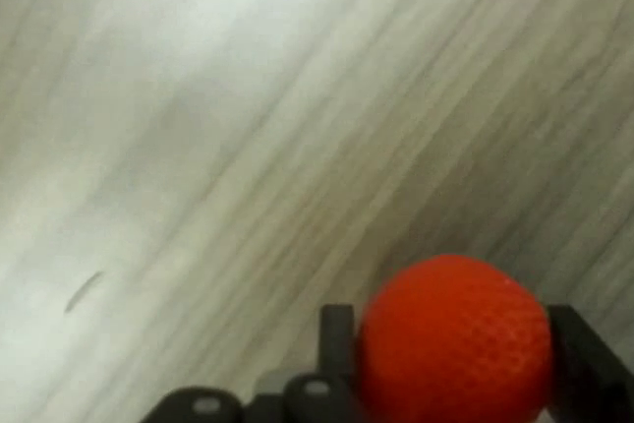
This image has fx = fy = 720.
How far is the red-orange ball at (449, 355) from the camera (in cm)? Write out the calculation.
Physical size: about 4.1 cm
Opposite edges: (376, 298), (533, 420)
Apparent size = sqrt((533 - 376)^2 + (420 - 298)^2) = 199 px
Depth = focal length * physical size / apparent size = 720 * 4.1 / 199 = 14.8 cm
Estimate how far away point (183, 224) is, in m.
0.19
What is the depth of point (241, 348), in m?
0.19
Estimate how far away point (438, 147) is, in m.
0.18
